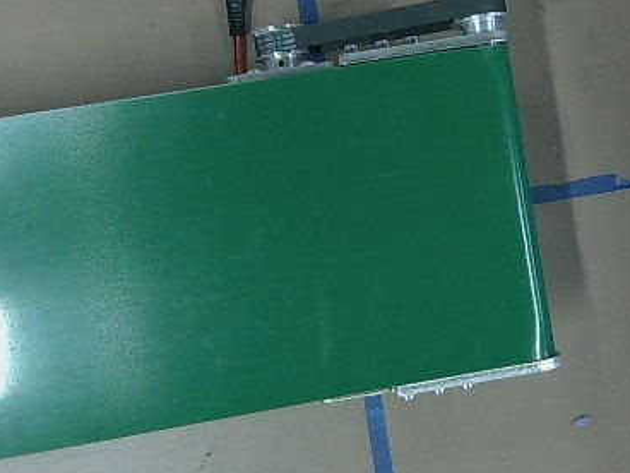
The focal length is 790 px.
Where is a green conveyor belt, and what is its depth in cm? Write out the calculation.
Position in the image: (185, 271)
Edges: (157, 97), (208, 420)
Span in pixels = √((208 − 157)² + (420 − 97)²) = 327 px
Actual span ≈ 14.9 cm
Distance = focal length × actual span ÷ span in pixels = 790 × 14.9 ÷ 327 = 36.0 cm
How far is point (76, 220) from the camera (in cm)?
35.7
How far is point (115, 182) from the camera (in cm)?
35.8
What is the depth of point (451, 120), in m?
0.369
